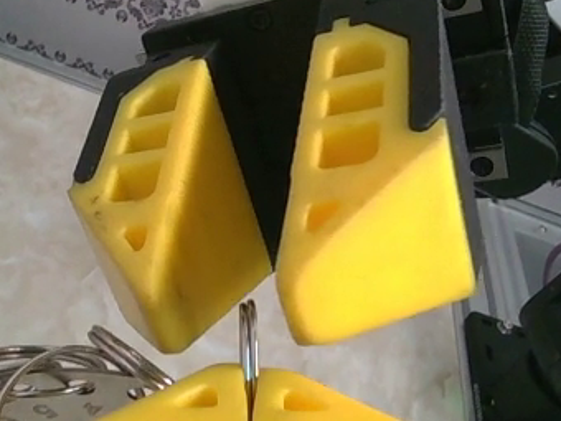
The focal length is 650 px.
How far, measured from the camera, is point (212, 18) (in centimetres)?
15.8

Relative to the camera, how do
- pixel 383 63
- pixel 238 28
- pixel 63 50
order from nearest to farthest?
pixel 383 63, pixel 238 28, pixel 63 50

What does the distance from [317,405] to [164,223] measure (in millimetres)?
45

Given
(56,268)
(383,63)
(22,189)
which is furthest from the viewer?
(22,189)

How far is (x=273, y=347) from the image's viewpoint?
516mm

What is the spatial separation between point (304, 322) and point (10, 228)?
0.459 m

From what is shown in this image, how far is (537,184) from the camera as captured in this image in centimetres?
26.1

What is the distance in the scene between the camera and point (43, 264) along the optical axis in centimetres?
49.1

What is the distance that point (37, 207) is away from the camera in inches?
20.80

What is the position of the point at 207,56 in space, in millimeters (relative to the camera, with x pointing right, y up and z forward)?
(-17, 35, 147)

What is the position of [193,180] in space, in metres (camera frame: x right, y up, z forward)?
(-0.017, 0.006, 0.126)

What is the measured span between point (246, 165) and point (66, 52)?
649mm

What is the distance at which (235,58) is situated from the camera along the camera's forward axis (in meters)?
0.162

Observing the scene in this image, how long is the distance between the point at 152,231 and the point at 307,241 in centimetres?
3.0

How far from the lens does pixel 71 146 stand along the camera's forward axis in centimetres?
59.4

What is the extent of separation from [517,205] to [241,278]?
0.695 meters

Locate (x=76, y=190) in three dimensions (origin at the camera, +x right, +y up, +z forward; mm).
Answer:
(-41, 4, 127)

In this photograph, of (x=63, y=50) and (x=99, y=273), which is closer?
(x=99, y=273)

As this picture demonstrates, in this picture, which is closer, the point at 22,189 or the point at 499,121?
the point at 499,121

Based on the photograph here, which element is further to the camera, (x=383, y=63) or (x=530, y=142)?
(x=530, y=142)

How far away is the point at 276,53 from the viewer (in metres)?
0.160

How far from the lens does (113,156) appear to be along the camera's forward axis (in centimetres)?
12.9

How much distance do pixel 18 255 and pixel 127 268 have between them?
419mm
